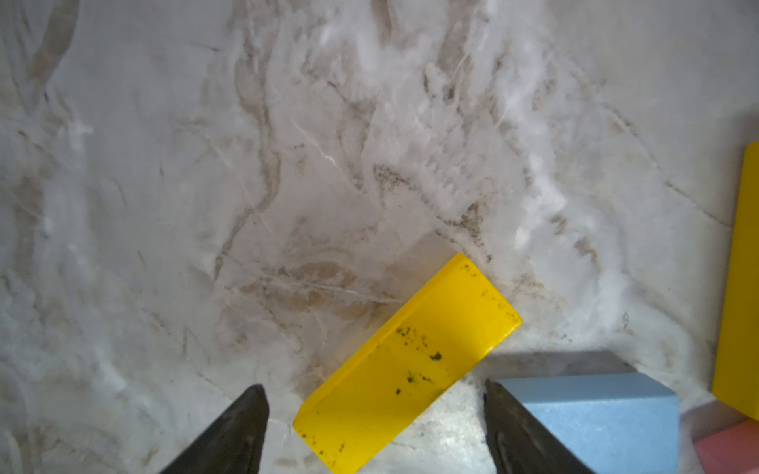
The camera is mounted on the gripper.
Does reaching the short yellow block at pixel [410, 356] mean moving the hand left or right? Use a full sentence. For alignment with the short yellow block at pixel [410, 356], the direction of travel is right.
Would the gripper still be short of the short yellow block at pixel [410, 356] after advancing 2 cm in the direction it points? No.
